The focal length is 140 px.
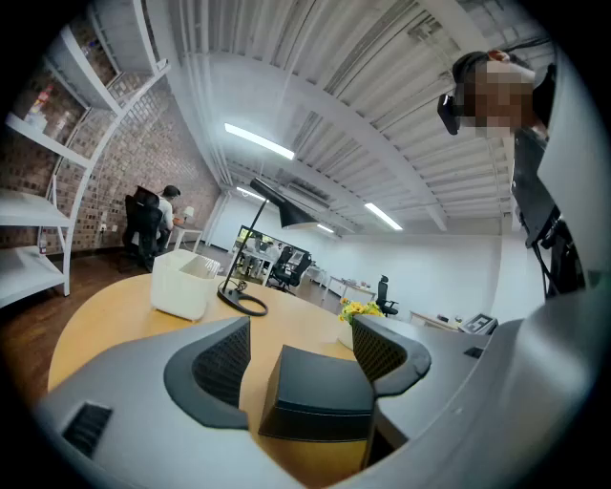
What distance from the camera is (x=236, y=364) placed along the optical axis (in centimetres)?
7.8

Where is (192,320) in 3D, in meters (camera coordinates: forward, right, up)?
(0.312, -0.317, -0.221)

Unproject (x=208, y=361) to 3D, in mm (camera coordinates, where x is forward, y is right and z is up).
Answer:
(58, -54, -67)

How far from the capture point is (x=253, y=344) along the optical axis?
0.35m

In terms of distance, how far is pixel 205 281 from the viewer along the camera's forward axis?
1.108ft

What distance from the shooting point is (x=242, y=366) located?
0.273 feet

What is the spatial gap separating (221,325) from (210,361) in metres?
0.03

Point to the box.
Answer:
[320, 392]

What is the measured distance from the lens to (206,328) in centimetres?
7.5

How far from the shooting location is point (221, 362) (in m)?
0.07

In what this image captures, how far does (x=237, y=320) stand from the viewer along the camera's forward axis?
0.308 feet

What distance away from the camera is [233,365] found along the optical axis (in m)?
0.07
